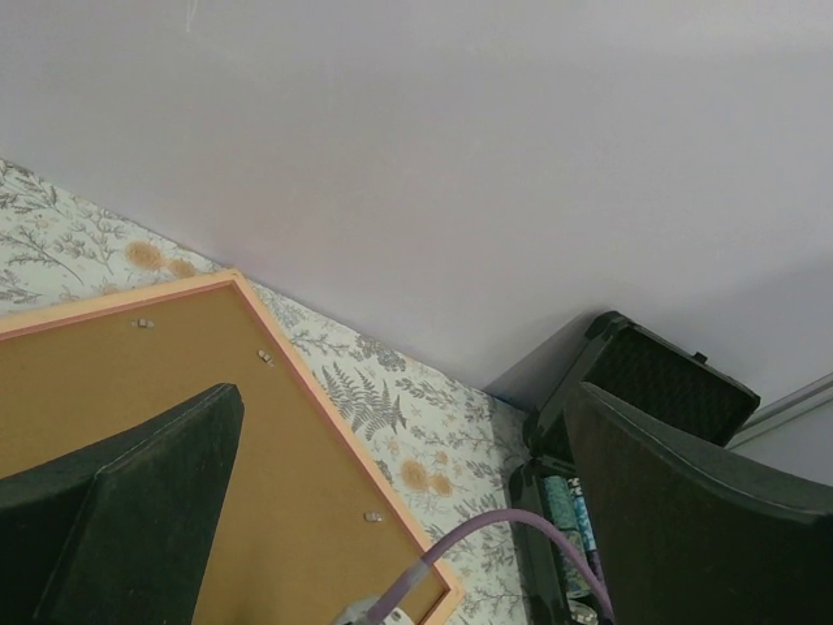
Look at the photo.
> Is the board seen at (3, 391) rightward of where the gripper currently is? Return a boolean.
False
> Tell me how much farther the gripper must advance to line up with the board. Use a full sentence.
Measured along the approach axis, the fingertips are short of the board by 15.1cm.
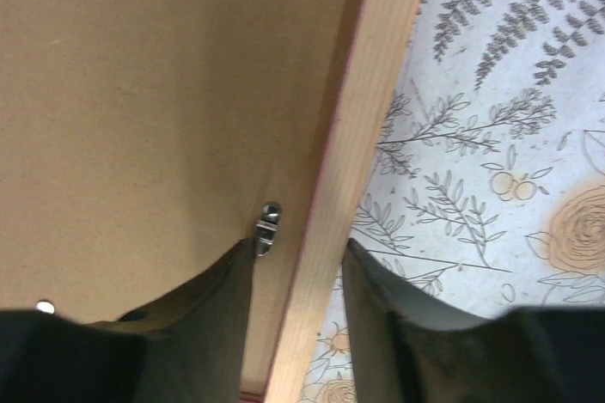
> Is the small metal clip rightward of where the gripper currently is? Return a boolean.
False
> Tell me how much farther the gripper must advance to line up with the small metal clip. Use a full sentence.
Measured along the approach axis, the fingertips are short of the small metal clip by 0.8cm.
